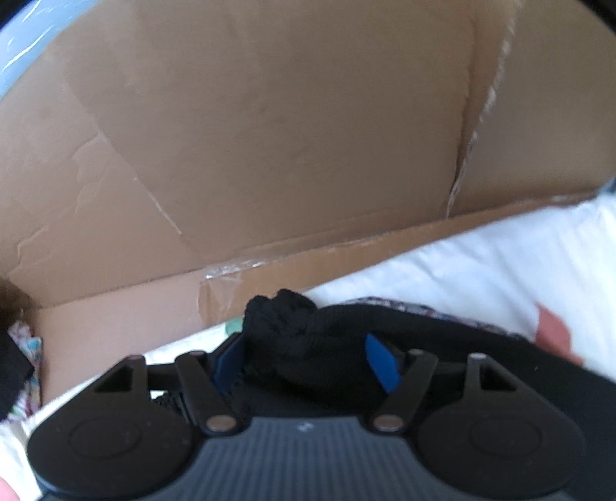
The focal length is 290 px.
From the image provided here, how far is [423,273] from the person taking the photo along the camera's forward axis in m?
0.180

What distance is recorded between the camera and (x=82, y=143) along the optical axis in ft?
0.381

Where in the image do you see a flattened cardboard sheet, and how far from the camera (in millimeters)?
[270, 135], 140 millimeters

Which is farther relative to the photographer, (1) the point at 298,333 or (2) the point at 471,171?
(2) the point at 471,171

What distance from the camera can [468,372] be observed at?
0.252 ft

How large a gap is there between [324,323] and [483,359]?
0.072 meters

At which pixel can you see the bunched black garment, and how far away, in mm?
[284,312], 138 mm

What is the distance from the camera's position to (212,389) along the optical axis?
0.073 metres

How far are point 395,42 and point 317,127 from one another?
0.063m

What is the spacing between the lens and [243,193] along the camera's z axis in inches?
6.87

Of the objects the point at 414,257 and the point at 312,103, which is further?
the point at 414,257

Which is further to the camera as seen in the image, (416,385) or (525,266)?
(525,266)

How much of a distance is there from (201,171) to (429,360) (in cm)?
15.5

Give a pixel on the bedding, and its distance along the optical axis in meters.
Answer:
(481, 269), 0.169 meters

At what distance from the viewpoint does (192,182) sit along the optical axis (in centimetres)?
16.1

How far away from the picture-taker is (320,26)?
0.292 ft

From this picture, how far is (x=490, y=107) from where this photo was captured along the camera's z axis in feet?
0.375

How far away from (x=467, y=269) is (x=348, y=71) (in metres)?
0.145

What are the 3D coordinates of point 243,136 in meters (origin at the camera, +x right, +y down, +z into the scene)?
(-0.034, -0.072, 0.138)

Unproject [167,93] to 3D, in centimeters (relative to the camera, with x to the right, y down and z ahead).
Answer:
(-6.8, -8.7, 10.8)
